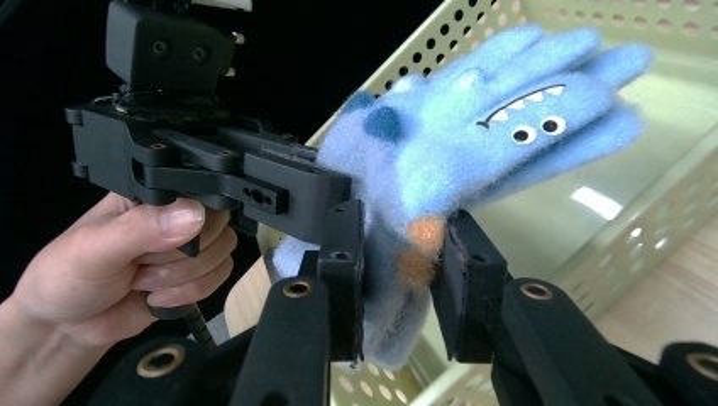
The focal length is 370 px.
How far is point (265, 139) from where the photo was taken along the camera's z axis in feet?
0.558

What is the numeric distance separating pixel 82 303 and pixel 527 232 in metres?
0.249

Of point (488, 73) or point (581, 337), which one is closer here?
point (581, 337)

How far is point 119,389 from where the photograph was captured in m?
0.047

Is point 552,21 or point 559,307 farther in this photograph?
point 552,21

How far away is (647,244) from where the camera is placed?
0.161 m

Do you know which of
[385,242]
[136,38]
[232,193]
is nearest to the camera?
[385,242]

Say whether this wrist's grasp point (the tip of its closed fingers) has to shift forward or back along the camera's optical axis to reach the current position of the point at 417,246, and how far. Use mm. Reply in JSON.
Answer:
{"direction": "back", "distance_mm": 24}

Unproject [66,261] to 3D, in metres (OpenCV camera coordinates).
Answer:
(-0.131, 0.026, 0.164)

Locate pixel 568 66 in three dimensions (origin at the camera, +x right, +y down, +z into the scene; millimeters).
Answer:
(52, -34, 91)

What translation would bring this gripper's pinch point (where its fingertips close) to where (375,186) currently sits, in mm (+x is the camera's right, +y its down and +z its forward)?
(-4, -12, 4)

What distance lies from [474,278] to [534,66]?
5.6cm

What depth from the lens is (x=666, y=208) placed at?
0.481 feet

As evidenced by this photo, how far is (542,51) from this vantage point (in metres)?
0.093

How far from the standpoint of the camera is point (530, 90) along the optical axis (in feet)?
0.284

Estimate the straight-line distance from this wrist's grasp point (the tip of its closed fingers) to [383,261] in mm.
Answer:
12

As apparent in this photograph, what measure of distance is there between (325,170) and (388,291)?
0.047m

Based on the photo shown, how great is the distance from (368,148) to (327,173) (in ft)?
0.052

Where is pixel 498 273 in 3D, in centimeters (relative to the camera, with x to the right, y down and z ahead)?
(2.7, 1.4, 7.2)

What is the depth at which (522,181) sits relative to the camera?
3.50 inches

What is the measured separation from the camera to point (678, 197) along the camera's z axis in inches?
5.73

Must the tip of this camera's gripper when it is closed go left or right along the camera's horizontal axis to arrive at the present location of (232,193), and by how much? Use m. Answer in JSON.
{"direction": "left", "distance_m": 0.053}

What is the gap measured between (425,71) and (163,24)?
0.199 meters

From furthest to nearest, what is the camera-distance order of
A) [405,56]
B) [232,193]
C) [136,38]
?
[405,56] > [136,38] > [232,193]

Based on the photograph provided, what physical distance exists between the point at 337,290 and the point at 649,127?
243mm

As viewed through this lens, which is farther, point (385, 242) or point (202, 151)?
point (202, 151)

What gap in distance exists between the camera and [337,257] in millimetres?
72
